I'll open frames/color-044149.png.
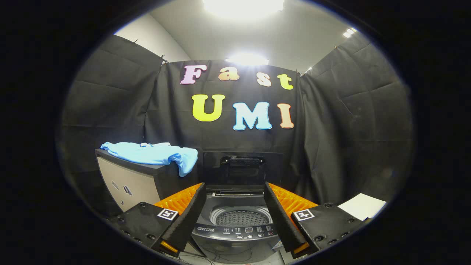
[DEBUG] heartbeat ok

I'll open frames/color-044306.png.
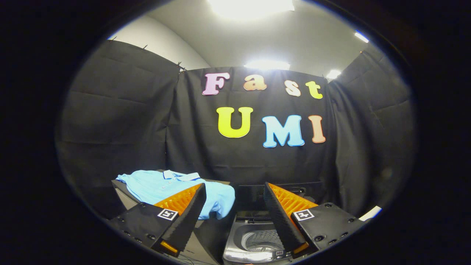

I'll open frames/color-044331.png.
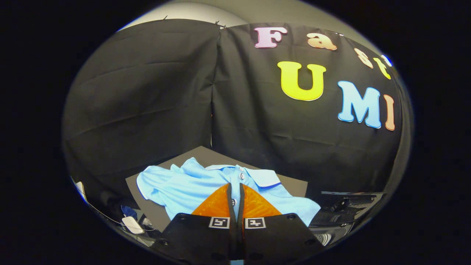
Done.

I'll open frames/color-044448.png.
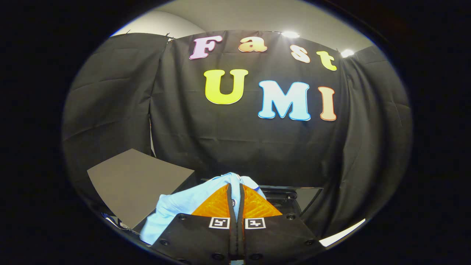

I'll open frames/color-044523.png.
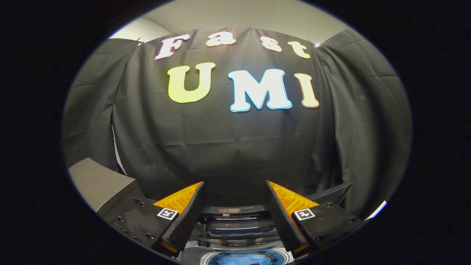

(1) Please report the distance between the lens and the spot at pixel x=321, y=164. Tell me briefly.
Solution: The spot at pixel x=321, y=164 sits about 72.8 cm away.
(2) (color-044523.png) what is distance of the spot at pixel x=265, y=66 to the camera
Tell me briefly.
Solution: 64.0 cm or so.
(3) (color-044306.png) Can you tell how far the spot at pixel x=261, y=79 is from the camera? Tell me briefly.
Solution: The depth is 112.3 cm.
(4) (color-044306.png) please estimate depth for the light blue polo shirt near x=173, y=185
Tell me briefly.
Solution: 31.7 cm or so.
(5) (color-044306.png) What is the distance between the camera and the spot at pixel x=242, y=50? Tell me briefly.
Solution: Maybe 174.9 cm.
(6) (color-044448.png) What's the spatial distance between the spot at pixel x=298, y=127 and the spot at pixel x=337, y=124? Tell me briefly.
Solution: It comes to 37.6 cm.
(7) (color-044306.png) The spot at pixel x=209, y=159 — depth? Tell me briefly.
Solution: Roughly 99.4 cm from the viewpoint.
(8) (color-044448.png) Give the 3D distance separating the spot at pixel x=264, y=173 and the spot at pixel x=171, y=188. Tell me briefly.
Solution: ~71.2 cm
